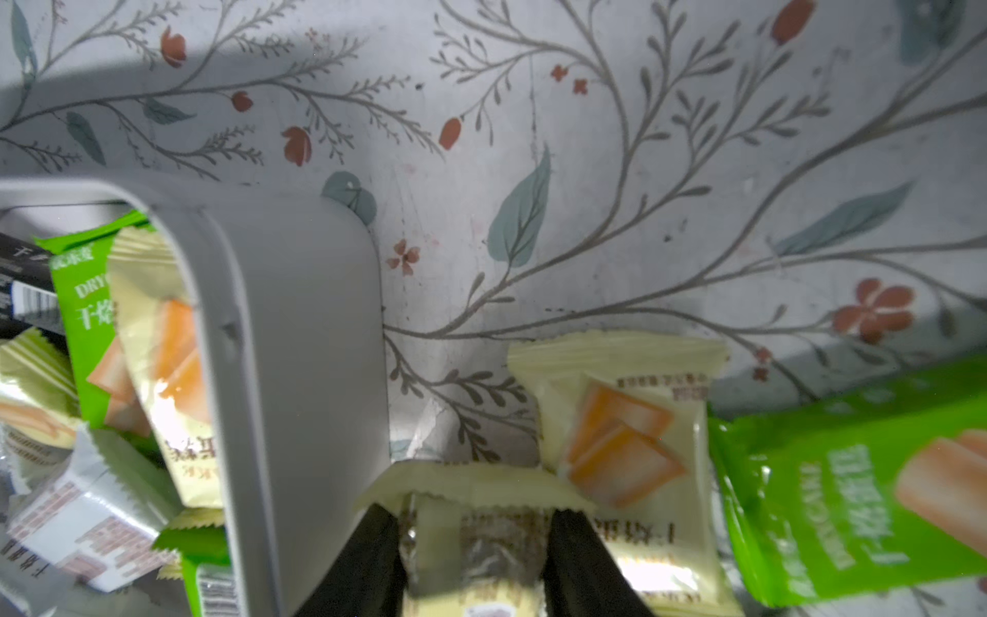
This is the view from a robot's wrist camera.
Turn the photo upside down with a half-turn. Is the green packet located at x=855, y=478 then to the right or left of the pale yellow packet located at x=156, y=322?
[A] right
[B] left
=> [B] left
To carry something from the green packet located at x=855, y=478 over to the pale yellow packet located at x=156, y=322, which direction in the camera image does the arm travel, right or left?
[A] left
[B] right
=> [A] left
